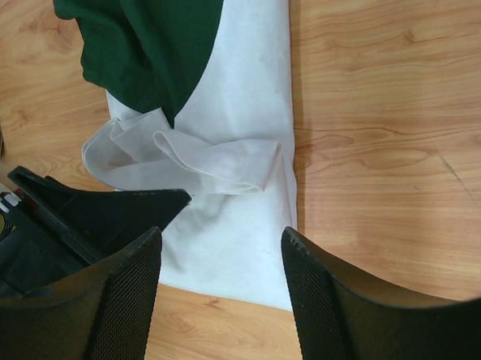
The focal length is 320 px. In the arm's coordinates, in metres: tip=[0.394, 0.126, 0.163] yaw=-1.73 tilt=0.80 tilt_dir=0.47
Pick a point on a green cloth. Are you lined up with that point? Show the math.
Green cloth: at (148, 48)
Spot straight below the gripper: (312, 181)
Offset right in the image ~ -0.146 m
Offset up in the image ~ 0.115 m
Image right, in the arm's axes = (cos(yaw), sin(yaw)) = (cos(-1.73), sin(-1.73)) = (-0.159, -0.987)
Image up, in the arm's axes = (-sin(yaw), cos(yaw)) = (0.987, -0.159)
Move = offset right * image right + offset up * image up = -0.146 * (-0.159, -0.987) + 0.115 * (0.987, -0.159) = (0.137, 0.126) m
Goal = tip + move = (0.394, 0.126) + (0.137, 0.126) = (0.531, 0.252) m
Distance to move = sqrt(0.137**2 + 0.126**2) = 0.186 m
Lined up (within 0.02 m)? 0.186 >= 0.02, so no
